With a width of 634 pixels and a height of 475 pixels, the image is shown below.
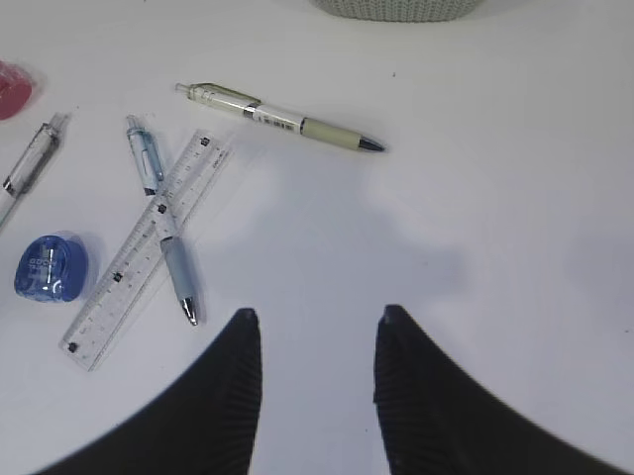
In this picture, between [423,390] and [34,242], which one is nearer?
[423,390]

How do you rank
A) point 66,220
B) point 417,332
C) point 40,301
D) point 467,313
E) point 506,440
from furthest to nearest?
1. point 66,220
2. point 40,301
3. point 467,313
4. point 417,332
5. point 506,440

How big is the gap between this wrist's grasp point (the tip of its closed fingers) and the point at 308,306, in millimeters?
167

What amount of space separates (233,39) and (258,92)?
0.048 m

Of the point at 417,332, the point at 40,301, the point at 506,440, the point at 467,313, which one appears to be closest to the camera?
the point at 506,440

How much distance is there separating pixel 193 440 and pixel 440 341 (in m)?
0.225

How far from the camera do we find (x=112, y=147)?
333 millimetres

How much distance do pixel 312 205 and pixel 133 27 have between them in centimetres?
19.5

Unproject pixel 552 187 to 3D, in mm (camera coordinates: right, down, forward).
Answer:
(137, -18, 287)

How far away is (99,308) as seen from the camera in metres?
0.302

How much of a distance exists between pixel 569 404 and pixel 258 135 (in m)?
0.237

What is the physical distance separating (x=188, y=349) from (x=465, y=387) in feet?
0.774

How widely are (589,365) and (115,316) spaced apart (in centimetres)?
27.1

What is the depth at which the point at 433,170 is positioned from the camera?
0.299m

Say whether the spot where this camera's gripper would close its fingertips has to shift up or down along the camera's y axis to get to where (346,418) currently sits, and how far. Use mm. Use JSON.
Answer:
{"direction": "down", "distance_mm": 84}

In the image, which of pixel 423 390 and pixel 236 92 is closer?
pixel 423 390

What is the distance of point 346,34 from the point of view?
33.4cm

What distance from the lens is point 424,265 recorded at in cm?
28.4

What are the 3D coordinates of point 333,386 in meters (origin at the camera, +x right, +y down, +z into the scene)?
(0.008, 0.094, 0.272)

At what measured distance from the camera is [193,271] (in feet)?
0.987

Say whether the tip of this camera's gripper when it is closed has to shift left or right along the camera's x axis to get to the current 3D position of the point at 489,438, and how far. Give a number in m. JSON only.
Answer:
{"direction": "right", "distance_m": 0.025}

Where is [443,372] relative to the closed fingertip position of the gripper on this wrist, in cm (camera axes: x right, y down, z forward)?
(2.3, 0.2, -3.5)

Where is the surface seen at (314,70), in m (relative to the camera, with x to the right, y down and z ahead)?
(-0.003, -0.100, 0.329)

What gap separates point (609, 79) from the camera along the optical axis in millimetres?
301

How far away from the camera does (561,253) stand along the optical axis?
276 millimetres

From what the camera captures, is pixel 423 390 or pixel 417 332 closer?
pixel 423 390

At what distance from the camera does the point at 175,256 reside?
0.296 meters
